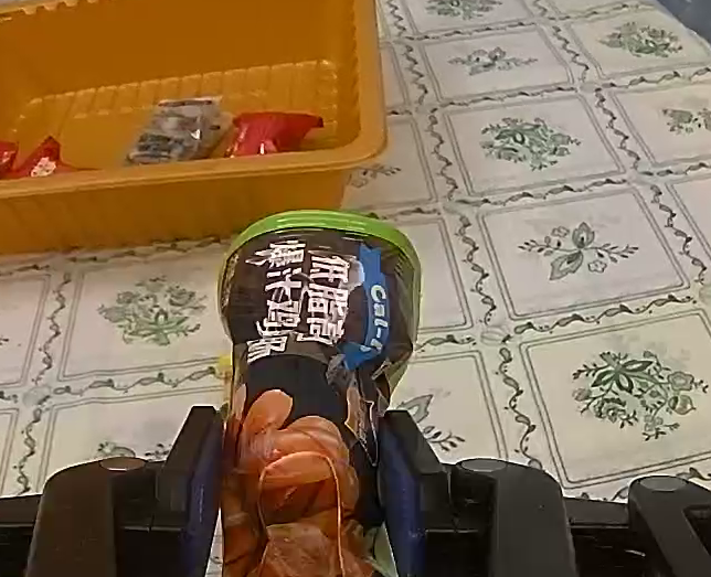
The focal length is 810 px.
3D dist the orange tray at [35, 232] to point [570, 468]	27.6 cm
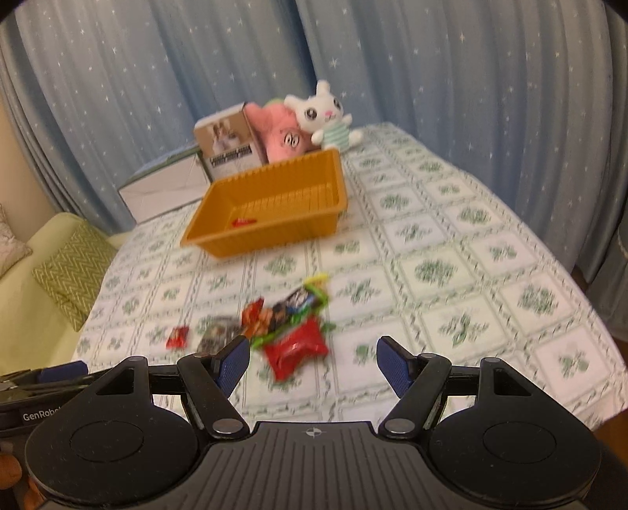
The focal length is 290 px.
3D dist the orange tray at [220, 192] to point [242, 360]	52.1 cm
